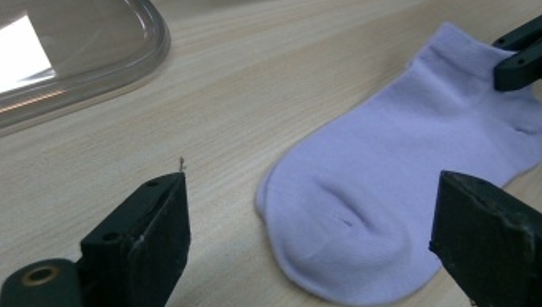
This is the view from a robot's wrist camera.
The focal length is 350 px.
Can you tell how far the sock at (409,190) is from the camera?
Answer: 17.0 cm.
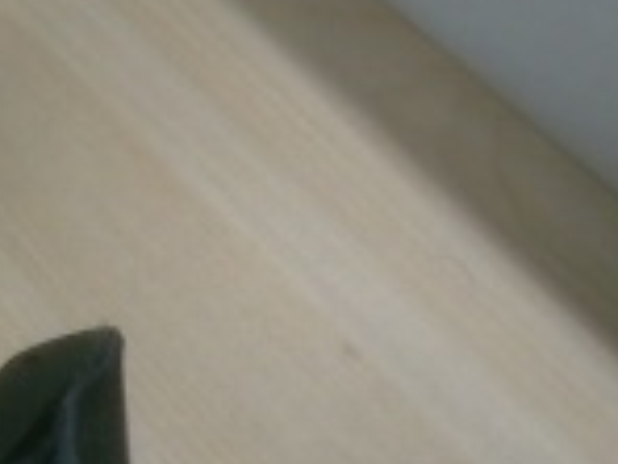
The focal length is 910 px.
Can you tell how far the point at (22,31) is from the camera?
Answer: 26.8 cm.
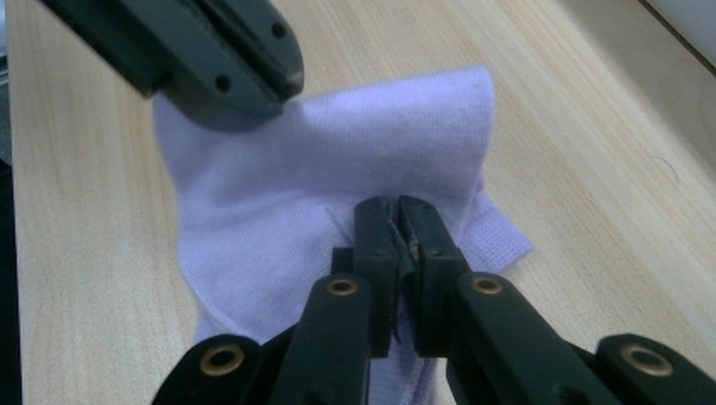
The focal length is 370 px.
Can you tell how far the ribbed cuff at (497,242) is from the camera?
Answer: 11.2 cm.
